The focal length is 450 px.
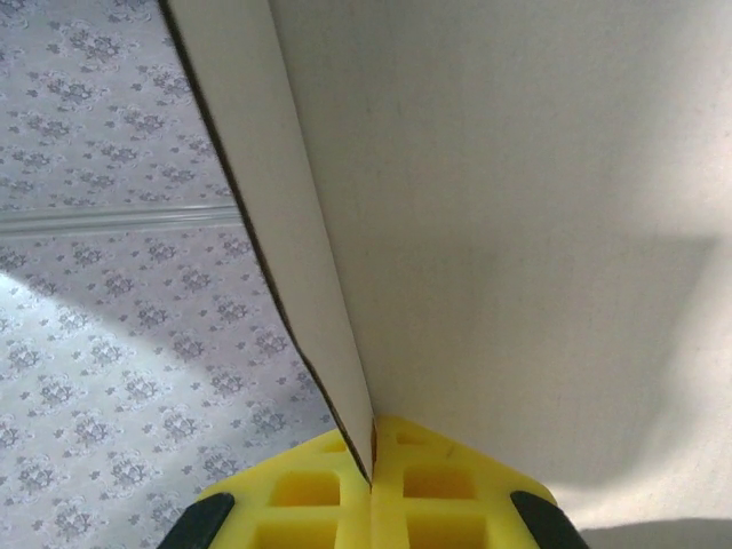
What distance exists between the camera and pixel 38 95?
1.827 feet

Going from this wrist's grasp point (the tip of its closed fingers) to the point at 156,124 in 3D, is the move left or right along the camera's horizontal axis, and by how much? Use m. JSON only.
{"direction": "left", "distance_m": 0.293}

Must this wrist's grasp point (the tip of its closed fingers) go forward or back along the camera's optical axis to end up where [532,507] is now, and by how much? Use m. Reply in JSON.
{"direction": "back", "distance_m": 0.033}

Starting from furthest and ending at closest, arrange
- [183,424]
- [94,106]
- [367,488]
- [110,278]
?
[110,278] → [183,424] → [94,106] → [367,488]

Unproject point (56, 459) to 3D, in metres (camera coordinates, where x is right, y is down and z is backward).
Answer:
(-0.446, 0.264, -0.633)

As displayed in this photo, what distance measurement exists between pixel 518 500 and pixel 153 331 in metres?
0.747

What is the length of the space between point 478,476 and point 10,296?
91.6cm

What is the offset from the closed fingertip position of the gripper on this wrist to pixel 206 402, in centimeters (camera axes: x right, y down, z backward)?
(-24.1, 15.3, -56.8)

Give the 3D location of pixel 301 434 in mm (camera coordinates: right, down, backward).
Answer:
(-95, 228, -637)

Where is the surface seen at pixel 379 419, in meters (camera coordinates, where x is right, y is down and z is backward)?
(0.002, 0.030, -0.093)

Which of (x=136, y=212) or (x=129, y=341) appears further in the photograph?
(x=136, y=212)

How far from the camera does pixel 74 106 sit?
57.5 centimetres

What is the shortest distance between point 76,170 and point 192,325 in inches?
11.77

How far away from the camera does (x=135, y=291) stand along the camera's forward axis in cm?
74.2

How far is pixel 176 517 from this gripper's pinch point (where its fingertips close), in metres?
0.637

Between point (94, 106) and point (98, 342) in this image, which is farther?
point (98, 342)

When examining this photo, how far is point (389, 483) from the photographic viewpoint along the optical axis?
6.7 cm

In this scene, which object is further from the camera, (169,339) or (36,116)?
(169,339)

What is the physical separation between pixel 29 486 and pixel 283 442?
1.174 ft

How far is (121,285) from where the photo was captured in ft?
2.453

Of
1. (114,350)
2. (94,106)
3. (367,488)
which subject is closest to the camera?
(367,488)

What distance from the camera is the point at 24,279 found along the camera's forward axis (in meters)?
0.757

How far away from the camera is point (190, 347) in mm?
698

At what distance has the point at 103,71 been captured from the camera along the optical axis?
0.530 m

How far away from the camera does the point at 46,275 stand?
759 millimetres

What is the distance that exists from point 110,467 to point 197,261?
33.3cm

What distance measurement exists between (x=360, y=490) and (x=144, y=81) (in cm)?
61.7
